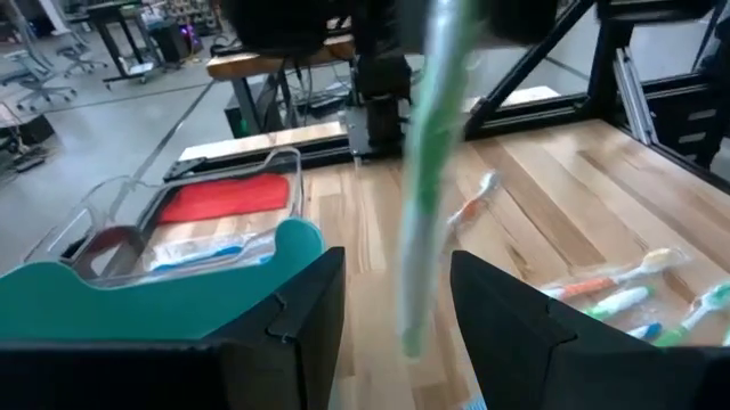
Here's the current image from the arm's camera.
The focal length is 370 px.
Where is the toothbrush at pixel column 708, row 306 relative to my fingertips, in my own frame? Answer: right 27.7 cm; down 12.9 cm; forward 16.7 cm
